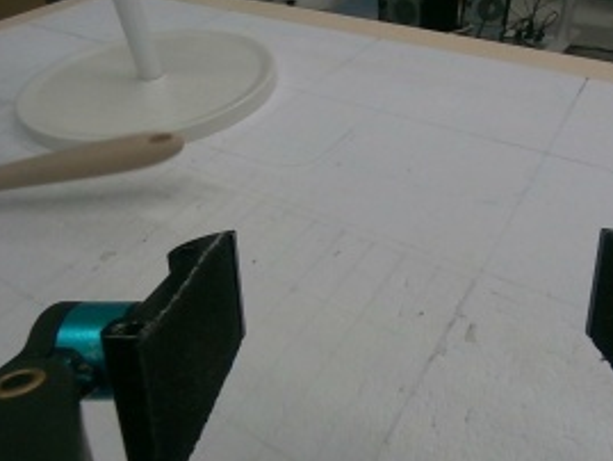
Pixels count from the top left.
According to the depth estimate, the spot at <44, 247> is 30.0 cm from the camera.
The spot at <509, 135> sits 33.8 cm from the camera.
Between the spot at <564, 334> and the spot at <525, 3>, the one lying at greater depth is the spot at <525, 3>.
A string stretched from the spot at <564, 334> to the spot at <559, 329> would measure 0.3 cm.
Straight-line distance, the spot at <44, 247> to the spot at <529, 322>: 26.6 cm.
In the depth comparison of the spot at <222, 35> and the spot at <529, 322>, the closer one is the spot at <529, 322>.
